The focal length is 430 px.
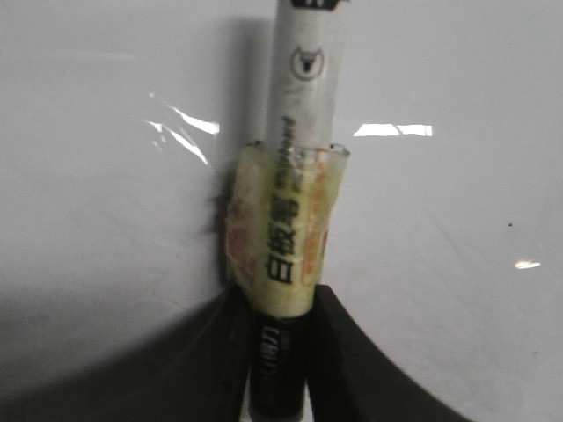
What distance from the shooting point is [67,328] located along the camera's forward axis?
0.367ft

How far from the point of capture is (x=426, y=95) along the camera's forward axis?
13.6cm

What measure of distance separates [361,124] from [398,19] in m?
0.031

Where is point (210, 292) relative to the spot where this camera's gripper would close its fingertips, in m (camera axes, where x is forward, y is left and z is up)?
(0.005, 0.020, 0.005)

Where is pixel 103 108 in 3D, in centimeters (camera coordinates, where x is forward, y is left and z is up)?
(10.6, 4.3, 2.1)

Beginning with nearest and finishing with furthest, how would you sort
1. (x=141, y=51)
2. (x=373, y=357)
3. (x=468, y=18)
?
(x=373, y=357), (x=141, y=51), (x=468, y=18)

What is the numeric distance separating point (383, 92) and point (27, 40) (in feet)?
0.307

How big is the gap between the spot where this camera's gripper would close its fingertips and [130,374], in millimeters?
44

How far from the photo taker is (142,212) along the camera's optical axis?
11.4 cm

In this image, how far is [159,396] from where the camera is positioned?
0.217ft

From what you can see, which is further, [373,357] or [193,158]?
[193,158]

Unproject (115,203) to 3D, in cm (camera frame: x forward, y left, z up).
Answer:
(11.2, 4.3, -0.3)

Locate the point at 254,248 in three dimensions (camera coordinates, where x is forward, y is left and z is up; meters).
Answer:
(0.099, 0.006, -0.013)

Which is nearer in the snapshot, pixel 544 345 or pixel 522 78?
pixel 522 78

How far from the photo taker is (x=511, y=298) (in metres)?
0.173

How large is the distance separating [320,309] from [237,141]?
48 mm

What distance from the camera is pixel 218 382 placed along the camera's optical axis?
2.77 inches

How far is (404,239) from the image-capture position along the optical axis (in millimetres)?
149

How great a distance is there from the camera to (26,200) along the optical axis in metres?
0.106

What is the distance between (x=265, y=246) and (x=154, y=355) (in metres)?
0.051

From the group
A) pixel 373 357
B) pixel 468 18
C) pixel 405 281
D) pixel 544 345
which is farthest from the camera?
pixel 544 345

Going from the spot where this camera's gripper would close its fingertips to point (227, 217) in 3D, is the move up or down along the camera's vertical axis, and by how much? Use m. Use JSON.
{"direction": "up", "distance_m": 0.027}

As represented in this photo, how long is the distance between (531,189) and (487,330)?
2.28 inches

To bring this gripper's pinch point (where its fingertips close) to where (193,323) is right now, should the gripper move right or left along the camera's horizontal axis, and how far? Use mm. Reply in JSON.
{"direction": "left", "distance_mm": 24}

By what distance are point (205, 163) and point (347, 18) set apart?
56mm

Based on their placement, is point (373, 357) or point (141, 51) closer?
point (373, 357)

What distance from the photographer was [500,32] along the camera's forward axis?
138 millimetres
